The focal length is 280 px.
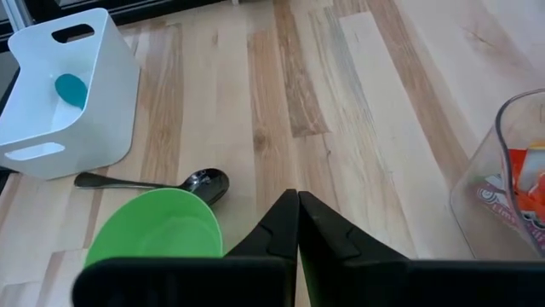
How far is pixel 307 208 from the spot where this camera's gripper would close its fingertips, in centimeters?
2.3

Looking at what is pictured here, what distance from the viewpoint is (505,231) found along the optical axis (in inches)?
8.61

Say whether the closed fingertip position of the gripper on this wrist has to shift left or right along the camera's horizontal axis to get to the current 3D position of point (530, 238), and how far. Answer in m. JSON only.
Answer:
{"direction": "right", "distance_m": 0.142}

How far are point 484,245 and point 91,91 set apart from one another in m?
0.386

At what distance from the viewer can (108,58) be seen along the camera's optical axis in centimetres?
32.6

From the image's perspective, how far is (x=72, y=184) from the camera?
0.330 metres

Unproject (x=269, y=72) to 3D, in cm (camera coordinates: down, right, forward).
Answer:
(-10.6, -0.3, 36.0)

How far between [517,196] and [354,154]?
0.132 meters

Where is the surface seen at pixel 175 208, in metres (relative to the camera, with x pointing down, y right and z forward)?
(0.051, -0.092, 0.263)

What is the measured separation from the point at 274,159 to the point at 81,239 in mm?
223

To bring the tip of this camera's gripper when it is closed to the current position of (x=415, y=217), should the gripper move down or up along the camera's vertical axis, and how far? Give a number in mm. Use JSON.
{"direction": "down", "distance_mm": 36}

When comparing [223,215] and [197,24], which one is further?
[197,24]

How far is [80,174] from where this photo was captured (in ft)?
1.087

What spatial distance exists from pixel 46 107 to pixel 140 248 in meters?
0.266

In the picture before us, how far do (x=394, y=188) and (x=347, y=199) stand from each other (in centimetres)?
4.4

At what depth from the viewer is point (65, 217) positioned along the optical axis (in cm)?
30.9

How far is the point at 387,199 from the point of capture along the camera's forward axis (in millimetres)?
254

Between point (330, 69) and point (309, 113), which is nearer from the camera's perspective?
point (309, 113)

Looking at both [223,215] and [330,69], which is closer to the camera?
[223,215]

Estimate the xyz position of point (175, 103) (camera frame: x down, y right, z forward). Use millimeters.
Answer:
(-67, -127, 364)

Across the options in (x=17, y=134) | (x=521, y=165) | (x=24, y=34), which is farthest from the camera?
(x=24, y=34)

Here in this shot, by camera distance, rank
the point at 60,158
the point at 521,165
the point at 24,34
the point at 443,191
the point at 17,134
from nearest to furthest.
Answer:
the point at 521,165
the point at 443,191
the point at 60,158
the point at 17,134
the point at 24,34

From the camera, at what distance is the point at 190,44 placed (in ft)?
1.377

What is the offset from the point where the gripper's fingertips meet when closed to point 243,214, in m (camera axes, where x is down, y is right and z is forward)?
(0.040, -0.039, 0.164)

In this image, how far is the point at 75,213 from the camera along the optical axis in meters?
0.309

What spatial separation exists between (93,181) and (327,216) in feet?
1.088

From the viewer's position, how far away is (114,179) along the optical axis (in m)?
0.319
